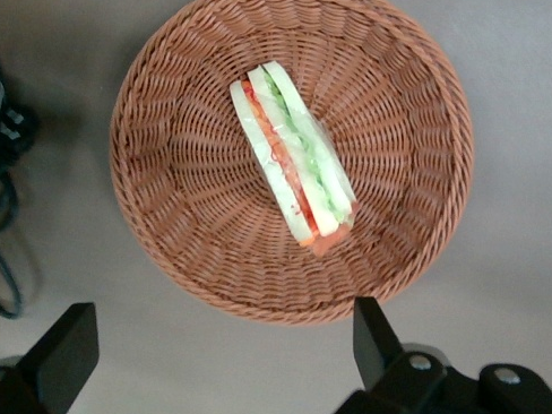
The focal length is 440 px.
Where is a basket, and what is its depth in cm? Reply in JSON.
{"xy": [179, 218], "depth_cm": 40.5}
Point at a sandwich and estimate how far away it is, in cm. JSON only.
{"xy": [292, 160], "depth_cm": 31.1}
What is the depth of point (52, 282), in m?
0.449
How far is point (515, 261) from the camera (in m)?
0.427
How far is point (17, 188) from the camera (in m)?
0.423
